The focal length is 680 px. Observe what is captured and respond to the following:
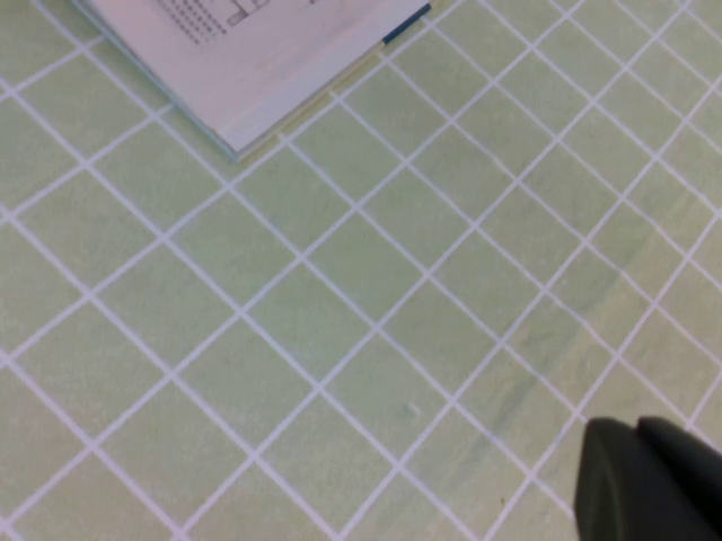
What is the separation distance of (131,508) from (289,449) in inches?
2.56

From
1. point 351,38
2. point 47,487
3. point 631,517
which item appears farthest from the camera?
point 351,38

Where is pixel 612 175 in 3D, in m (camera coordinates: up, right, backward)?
(0.062, 0.142, -0.386)

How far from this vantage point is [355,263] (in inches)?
12.82

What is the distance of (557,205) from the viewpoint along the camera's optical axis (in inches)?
14.50

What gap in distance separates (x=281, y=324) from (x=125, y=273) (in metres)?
0.070

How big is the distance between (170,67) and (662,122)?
282mm

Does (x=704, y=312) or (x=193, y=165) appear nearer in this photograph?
(x=193, y=165)

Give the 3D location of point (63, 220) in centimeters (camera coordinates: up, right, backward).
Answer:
(2.8, -12.6, -29.6)

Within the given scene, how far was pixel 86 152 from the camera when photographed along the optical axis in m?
0.308

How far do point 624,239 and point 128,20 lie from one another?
0.275 metres

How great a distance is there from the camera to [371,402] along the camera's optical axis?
30.5 centimetres

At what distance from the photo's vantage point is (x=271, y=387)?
0.969 feet

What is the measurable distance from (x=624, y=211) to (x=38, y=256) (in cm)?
29.6

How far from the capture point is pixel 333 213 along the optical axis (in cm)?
33.1

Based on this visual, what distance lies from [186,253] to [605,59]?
279 mm

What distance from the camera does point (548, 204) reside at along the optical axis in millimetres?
367

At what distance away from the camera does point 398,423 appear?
30.5 centimetres

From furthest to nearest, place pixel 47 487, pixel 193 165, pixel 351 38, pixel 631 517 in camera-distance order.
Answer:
pixel 351 38
pixel 193 165
pixel 47 487
pixel 631 517

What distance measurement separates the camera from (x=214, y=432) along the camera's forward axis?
283mm

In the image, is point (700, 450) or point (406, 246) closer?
point (700, 450)

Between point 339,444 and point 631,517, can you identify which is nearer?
point 631,517

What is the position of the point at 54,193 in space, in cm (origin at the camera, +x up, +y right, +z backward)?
(4.0, -13.2, -29.9)
